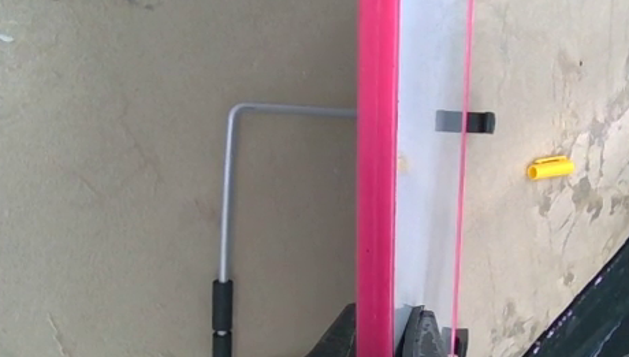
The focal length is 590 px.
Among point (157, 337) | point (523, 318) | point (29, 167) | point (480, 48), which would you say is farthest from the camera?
point (523, 318)

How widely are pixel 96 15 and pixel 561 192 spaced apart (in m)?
0.34

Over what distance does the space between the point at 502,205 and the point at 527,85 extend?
0.09 meters

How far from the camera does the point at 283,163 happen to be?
0.33 m

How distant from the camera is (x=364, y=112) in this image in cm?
9.3

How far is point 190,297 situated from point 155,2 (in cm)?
14.3

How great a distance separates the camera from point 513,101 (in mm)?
402

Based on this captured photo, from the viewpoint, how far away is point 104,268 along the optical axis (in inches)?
11.54

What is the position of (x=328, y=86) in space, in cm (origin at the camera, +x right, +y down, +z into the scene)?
(0.9, -5.0, 33.1)

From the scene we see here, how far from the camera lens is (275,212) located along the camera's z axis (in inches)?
12.94

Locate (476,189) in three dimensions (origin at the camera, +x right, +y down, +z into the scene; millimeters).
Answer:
(113, 7, 399)

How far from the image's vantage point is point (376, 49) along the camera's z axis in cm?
9.0

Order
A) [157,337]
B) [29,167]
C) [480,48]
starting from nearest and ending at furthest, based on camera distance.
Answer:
[29,167] → [157,337] → [480,48]

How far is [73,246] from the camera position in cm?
28.6

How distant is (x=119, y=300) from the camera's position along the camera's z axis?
0.979 feet

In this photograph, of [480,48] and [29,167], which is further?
[480,48]

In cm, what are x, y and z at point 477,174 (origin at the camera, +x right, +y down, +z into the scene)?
(11.4, -0.3, 39.8)

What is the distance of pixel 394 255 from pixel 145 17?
0.22 m

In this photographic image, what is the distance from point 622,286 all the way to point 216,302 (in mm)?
386

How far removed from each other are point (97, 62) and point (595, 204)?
388mm

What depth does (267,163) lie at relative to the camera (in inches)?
12.67

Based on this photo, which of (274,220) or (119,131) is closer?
(119,131)

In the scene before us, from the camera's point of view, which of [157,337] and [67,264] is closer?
[67,264]
